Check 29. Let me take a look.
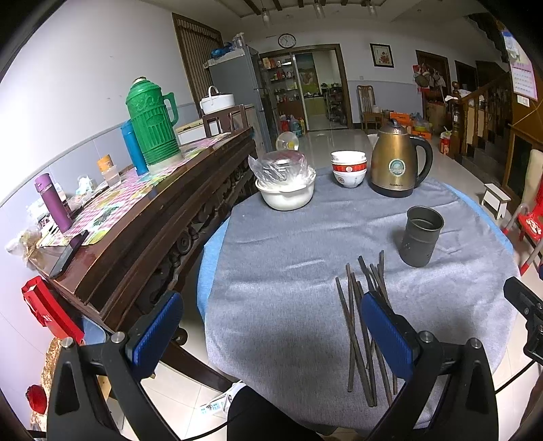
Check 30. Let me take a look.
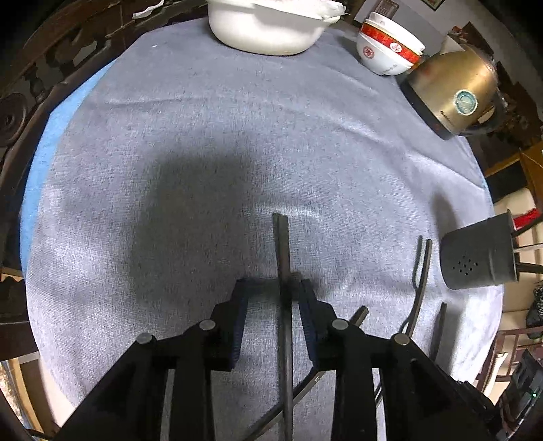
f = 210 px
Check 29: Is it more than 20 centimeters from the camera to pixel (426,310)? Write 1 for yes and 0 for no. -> 1
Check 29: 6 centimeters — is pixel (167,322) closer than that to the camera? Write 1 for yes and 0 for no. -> 0
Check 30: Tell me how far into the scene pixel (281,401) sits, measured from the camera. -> 11.4 centimeters
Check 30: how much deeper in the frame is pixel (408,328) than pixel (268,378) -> 3.4 centimeters
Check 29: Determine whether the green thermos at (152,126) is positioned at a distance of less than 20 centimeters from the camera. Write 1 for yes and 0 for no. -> 0
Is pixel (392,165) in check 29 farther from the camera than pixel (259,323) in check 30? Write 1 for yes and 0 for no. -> 1
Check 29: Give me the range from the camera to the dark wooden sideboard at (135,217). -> 33.2 centimeters
